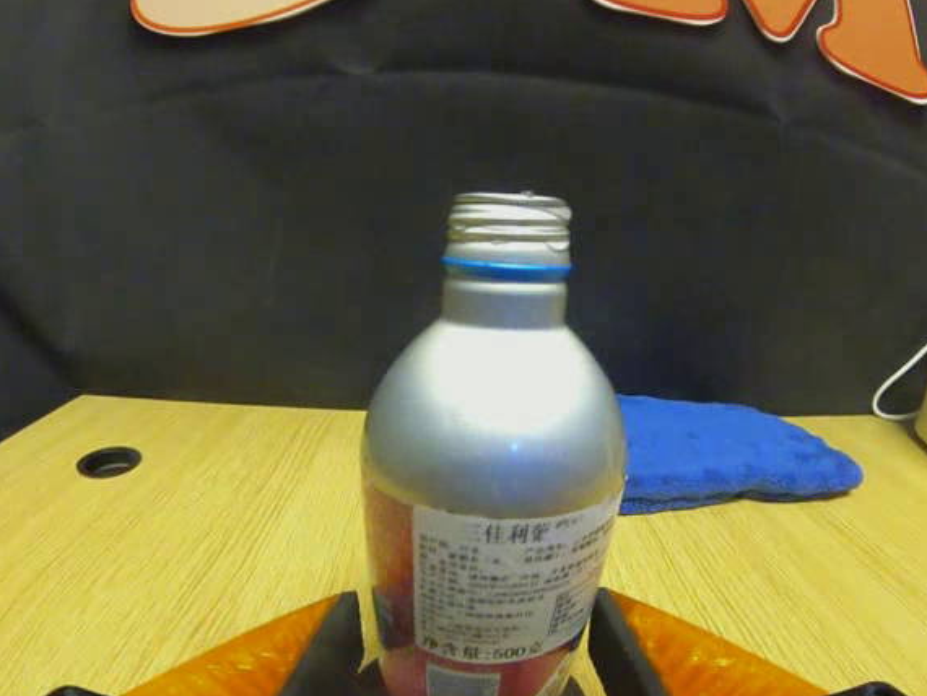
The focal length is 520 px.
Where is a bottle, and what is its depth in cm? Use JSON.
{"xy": [498, 420], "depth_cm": 9.0}
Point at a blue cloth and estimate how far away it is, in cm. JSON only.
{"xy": [714, 452], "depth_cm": 33.1}
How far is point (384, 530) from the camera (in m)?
0.104
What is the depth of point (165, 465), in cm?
32.5
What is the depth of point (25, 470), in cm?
28.7
